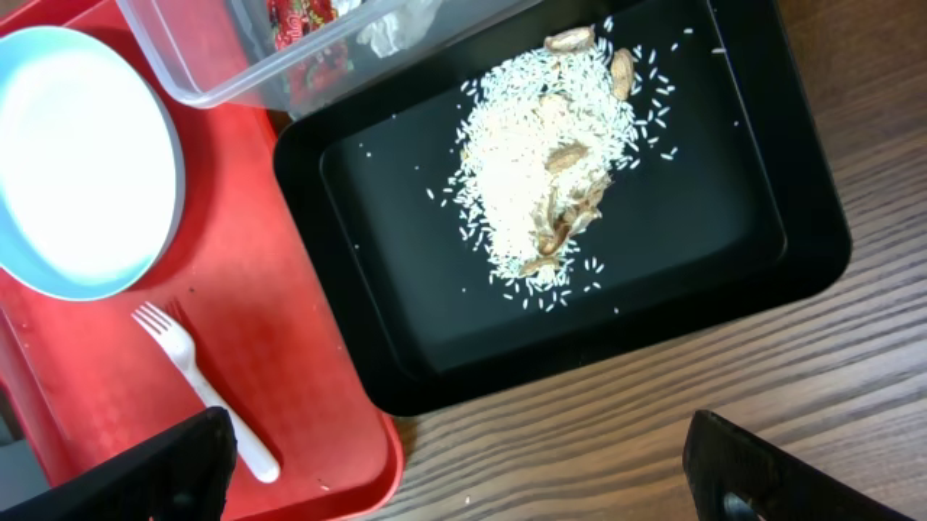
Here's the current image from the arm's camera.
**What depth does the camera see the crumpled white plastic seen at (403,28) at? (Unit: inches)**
9.7

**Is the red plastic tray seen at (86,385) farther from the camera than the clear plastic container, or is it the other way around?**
red plastic tray

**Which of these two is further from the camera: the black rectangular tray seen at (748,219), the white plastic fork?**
white plastic fork

